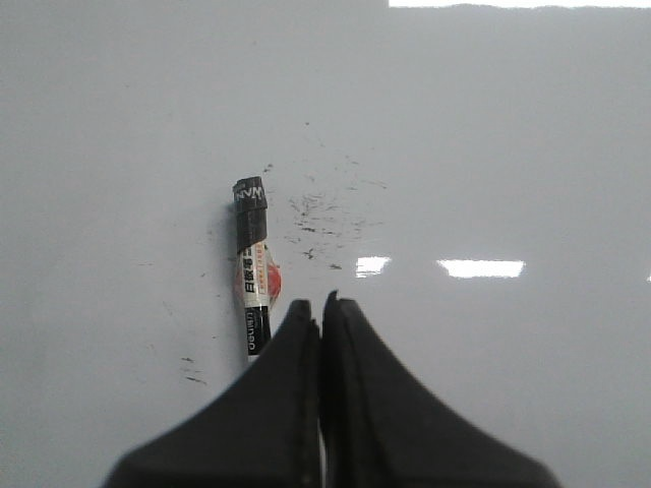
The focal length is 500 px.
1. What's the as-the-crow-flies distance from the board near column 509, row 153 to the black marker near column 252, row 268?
19.2 cm
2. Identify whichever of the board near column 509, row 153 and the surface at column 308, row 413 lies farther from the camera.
the board near column 509, row 153
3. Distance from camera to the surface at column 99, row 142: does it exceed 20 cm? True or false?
true
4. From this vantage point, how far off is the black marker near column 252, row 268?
30.5 cm
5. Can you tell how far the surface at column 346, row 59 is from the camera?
35.2 cm
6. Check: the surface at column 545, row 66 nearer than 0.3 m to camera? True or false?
false
